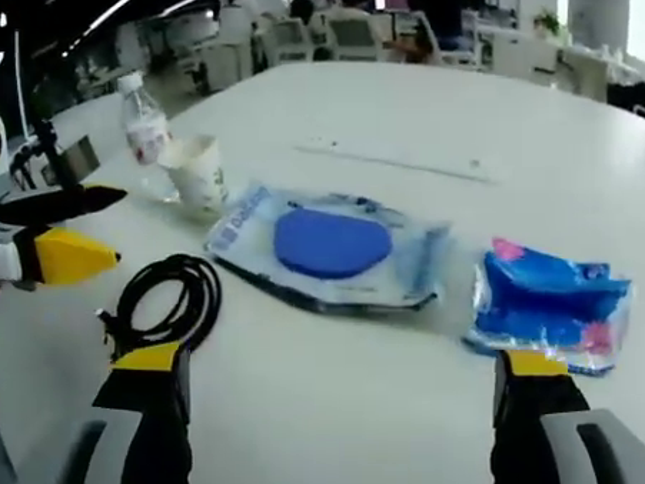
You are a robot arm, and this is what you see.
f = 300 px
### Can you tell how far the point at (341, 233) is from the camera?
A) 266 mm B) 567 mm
A

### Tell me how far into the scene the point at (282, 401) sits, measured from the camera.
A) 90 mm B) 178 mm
B

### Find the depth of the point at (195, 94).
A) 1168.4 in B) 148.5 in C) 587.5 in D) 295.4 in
B

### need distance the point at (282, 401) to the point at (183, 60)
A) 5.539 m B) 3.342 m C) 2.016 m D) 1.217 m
A

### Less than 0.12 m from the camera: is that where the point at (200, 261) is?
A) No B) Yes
A

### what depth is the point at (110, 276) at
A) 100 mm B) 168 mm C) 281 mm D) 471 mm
C

